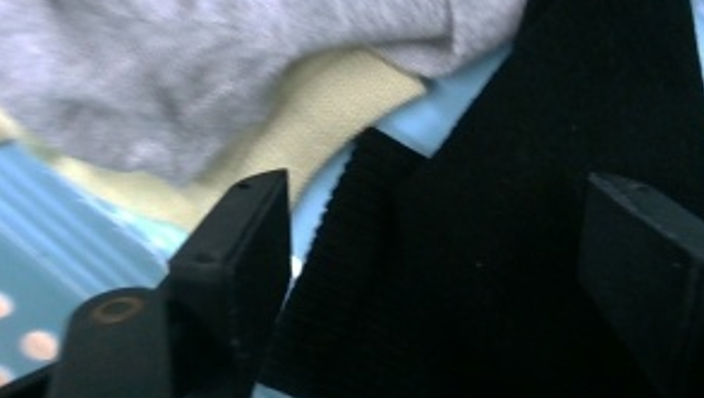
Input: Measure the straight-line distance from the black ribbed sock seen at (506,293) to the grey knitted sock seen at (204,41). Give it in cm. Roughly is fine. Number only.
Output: 8
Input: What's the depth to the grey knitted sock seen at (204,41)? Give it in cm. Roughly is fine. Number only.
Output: 11
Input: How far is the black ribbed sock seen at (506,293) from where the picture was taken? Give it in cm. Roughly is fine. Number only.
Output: 11
